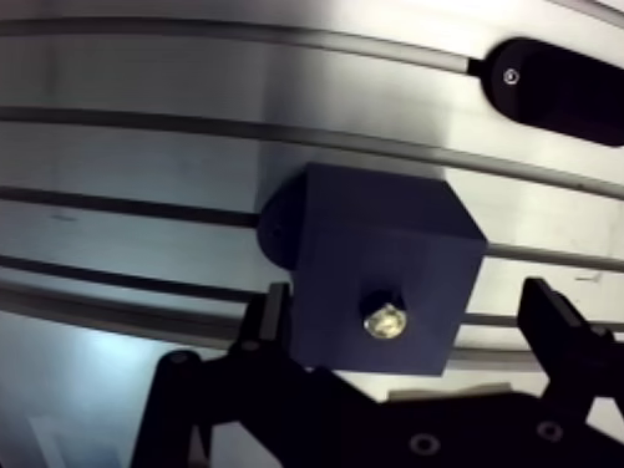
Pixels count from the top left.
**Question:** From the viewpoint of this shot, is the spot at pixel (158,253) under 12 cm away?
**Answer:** No.

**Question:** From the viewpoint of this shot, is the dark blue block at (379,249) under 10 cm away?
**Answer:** No.

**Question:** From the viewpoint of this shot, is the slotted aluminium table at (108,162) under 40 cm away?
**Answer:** Yes.

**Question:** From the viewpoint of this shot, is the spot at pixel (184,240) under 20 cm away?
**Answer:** No.

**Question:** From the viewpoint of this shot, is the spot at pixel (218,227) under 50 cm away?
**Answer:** Yes.

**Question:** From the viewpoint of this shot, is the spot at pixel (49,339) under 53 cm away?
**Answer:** Yes.

